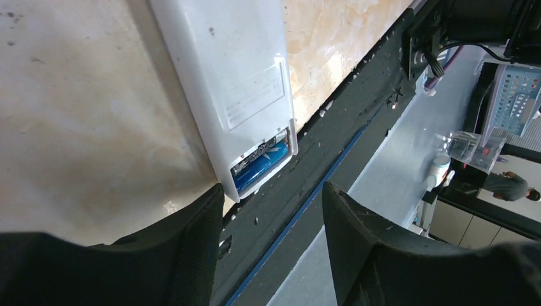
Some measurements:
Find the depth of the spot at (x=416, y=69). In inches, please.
It's 11.7 in away.

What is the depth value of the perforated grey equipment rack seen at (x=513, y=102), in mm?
Somewhere near 641 mm.

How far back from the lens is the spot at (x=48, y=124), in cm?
Around 9.0 cm.

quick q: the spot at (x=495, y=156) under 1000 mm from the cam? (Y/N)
Y

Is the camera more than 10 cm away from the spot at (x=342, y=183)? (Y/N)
Y

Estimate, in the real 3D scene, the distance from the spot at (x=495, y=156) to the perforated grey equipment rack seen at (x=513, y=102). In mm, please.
The distance is about 148 mm.

